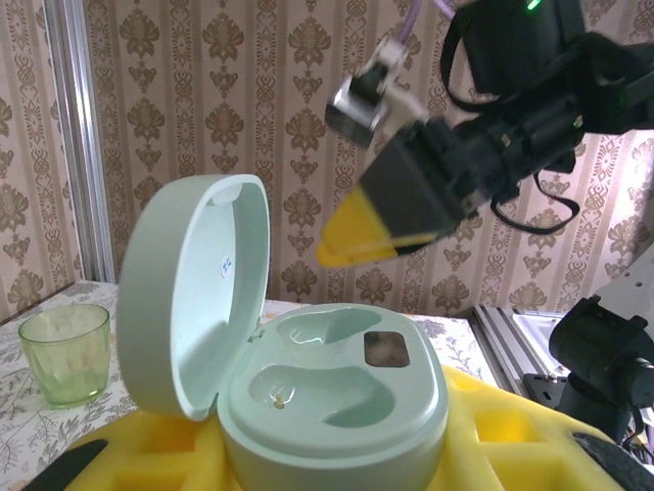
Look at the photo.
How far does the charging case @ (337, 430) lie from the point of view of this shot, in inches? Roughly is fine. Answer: The camera is 2 in from the charging case @ (337, 430).
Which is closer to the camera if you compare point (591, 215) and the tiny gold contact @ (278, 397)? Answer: I'd say the tiny gold contact @ (278, 397).
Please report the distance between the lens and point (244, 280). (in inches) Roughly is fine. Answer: 4 in from the camera.
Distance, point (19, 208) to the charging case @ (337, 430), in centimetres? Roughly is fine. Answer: My estimate is 74 cm.
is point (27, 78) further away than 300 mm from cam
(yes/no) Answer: Yes
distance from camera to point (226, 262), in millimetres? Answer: The depth is 93 mm.
